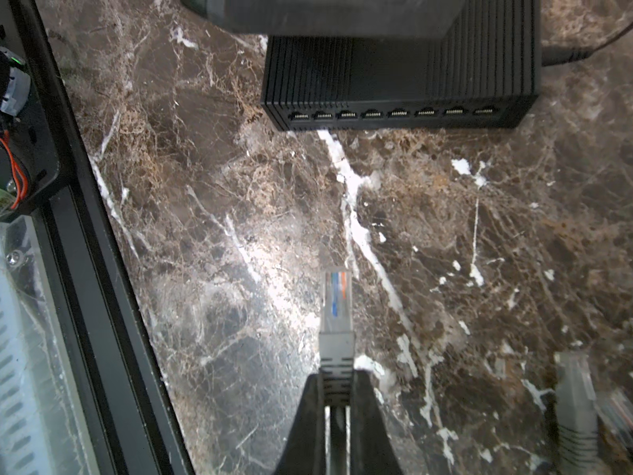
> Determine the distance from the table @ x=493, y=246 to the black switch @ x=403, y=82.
approx. 9.2 cm
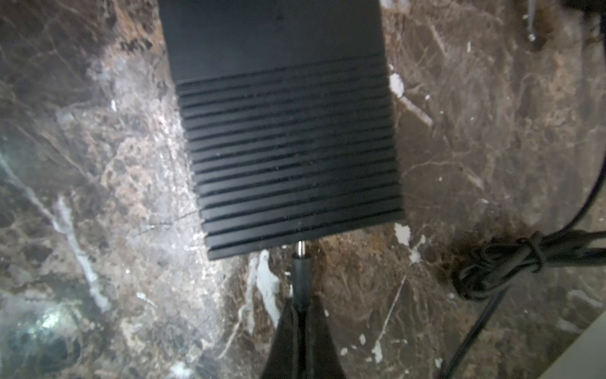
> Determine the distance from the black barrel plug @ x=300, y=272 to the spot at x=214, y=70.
approx. 7.5 cm
